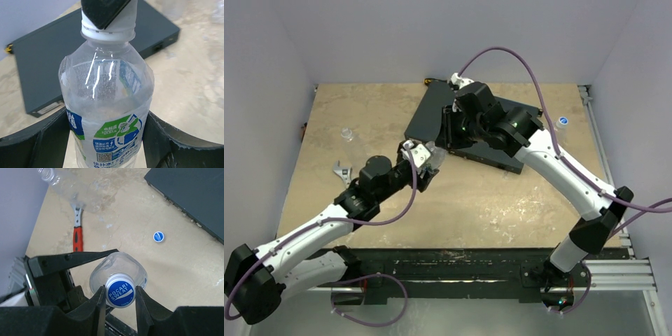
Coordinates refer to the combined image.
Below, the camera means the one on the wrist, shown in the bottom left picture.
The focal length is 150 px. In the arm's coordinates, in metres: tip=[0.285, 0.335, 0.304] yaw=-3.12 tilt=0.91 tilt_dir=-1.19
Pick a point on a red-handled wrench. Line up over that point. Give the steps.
Red-handled wrench: pixel (77, 234)
Where the gripper would land: (121, 291)
Error right in the picture ~ -0.284 m
Error up in the picture ~ 0.138 m
Picture right, in the arm's axes = (cos(yaw), sin(yaw)) = (cos(-3.12), sin(-3.12)) = (-1.000, -0.022)
Picture up, in the arm's axes = (-sin(yaw), cos(yaw)) = (0.022, -1.000)
Move = error right * picture right + error up * picture up = -0.284 * (-1.000, -0.022) + 0.138 * (0.022, -1.000) = (0.287, -0.132) m
New position = tip + move = (0.285, 0.335) + (0.287, -0.132) = (0.572, 0.203) m
Length of the move = sqrt(0.287**2 + (-0.132)**2) = 0.316 m
Lined up before the move (within 0.02 m)? 0.316 >= 0.02, so no
